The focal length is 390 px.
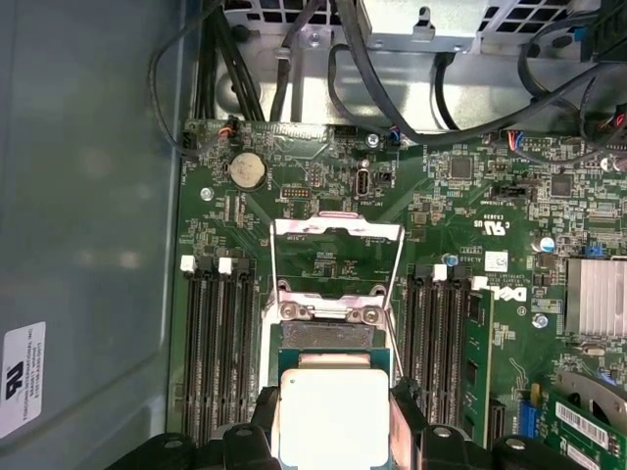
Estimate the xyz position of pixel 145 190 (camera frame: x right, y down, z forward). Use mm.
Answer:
(-83, -25, 191)

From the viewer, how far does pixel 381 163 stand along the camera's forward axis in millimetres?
226

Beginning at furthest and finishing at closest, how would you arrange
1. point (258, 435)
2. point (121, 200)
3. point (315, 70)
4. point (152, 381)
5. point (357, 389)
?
point (315, 70)
point (152, 381)
point (121, 200)
point (357, 389)
point (258, 435)

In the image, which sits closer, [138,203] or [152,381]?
[138,203]

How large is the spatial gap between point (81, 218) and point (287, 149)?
12.0 cm

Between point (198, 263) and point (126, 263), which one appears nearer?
point (126, 263)

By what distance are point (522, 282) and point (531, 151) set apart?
77 mm

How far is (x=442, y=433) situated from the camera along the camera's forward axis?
104 millimetres

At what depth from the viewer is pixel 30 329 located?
0.118 m

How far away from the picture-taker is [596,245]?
0.222 meters

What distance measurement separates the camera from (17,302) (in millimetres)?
112

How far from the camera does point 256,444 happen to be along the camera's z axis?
0.097 meters

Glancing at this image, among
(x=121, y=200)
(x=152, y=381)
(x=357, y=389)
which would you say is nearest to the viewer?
(x=357, y=389)

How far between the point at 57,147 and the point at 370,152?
15.6 centimetres

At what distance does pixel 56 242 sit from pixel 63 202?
0.014m

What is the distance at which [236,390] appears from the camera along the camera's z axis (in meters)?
0.222

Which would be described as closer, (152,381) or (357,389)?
(357,389)

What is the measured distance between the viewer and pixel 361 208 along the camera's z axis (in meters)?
0.226

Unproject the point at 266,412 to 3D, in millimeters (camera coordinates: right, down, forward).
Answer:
(-14, 55, 123)

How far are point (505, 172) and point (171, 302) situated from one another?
0.683ft

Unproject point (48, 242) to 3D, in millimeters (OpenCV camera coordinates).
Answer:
(-85, 1, 124)

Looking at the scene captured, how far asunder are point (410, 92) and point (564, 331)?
16.9 centimetres

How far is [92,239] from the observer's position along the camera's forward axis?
0.489 feet
